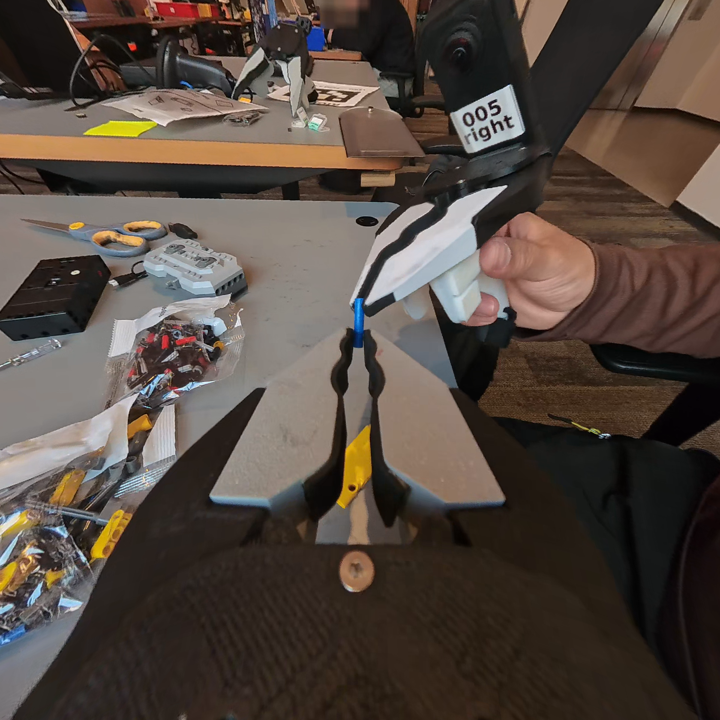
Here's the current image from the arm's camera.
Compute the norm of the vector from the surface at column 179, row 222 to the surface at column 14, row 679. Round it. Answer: 48 centimeters
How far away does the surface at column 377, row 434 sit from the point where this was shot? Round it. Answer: 8 centimeters
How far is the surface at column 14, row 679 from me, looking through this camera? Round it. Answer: 14 centimeters
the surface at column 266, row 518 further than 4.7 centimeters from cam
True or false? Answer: true
